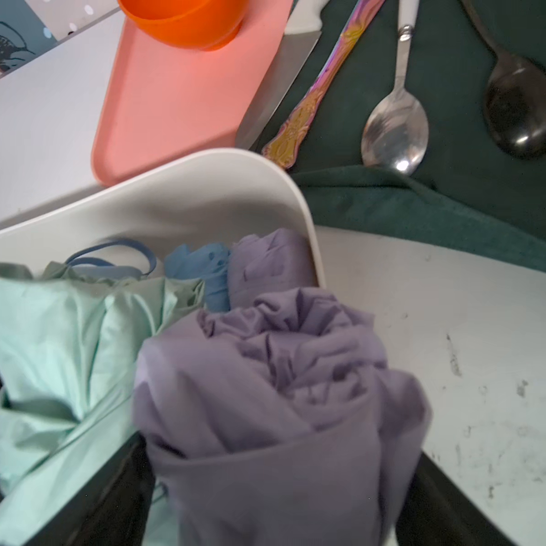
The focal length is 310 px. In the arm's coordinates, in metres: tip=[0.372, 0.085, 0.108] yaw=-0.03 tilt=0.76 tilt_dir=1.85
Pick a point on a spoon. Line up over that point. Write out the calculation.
Spoon: at (523, 112)
Where the gripper would land: (311, 401)
Offset right in the picture: about 0.126 m
Offset up in the picture: about 0.150 m
Picture right, in the arm's axes = (cos(yaw), sin(yaw)) = (cos(-0.03), sin(-0.03)) = (1.000, -0.030)
Picture up, in the arm's axes = (-sin(yaw), cos(yaw)) = (0.030, 1.000)
Move = offset right * picture right + offset up * picture up = 0.126 * (1.000, -0.030) + 0.150 * (0.030, 1.000) = (0.131, 0.146) m
Target = tip + move = (0.372, 0.085) + (0.131, 0.146) = (0.503, 0.231) m
Distance to move = sqrt(0.131^2 + 0.146^2) = 0.196 m
Lined up already (within 0.02 m)? 0.196 >= 0.02, so no
